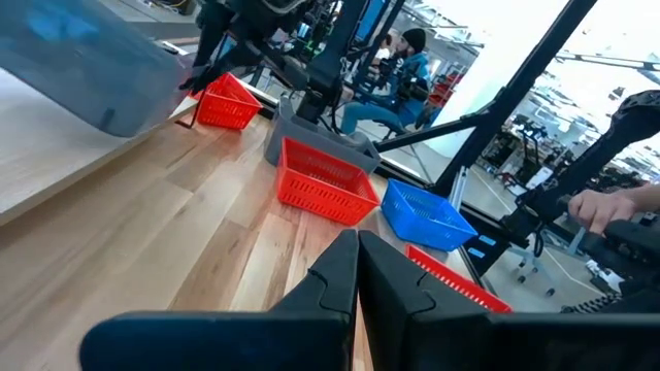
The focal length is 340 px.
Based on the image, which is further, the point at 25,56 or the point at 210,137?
the point at 210,137

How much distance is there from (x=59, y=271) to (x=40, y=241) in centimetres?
3.3

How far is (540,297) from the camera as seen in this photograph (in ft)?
9.619

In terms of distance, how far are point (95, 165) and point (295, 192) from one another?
23.1 centimetres

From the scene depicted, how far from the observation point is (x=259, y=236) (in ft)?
1.264

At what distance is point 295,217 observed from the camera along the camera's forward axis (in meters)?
0.453

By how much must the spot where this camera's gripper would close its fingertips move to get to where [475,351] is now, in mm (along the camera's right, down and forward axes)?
(6, 0, -71)

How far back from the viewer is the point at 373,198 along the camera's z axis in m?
0.499

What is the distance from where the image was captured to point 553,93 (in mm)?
3862

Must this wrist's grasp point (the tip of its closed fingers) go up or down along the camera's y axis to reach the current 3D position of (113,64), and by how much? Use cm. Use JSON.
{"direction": "up", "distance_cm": 12.4}

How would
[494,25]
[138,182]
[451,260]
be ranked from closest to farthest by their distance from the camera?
[138,182] < [451,260] < [494,25]

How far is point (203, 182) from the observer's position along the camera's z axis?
41.6 centimetres

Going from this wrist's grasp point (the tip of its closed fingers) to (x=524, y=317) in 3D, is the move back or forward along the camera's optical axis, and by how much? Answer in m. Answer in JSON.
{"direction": "back", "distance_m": 0.073}

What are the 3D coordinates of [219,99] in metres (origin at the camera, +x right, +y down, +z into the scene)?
(-0.183, -0.145, 0.539)

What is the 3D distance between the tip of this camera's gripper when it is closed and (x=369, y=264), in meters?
0.027

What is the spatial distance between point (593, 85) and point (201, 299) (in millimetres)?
4659

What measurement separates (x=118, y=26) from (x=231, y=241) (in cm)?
21.8

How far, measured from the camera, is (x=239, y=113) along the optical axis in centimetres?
57.9

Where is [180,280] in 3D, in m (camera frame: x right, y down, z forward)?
(-0.130, 0.079, 0.284)

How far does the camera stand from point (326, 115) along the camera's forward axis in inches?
28.90

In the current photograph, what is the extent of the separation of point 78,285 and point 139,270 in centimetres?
4.2

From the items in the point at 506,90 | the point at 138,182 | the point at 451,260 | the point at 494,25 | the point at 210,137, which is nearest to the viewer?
the point at 138,182

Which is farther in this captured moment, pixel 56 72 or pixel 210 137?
pixel 210 137

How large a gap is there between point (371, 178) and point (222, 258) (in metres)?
0.452

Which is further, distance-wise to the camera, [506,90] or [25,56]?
[506,90]

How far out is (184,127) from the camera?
51.1 centimetres

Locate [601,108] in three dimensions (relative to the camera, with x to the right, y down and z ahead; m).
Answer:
(2.951, -0.877, 3.618)
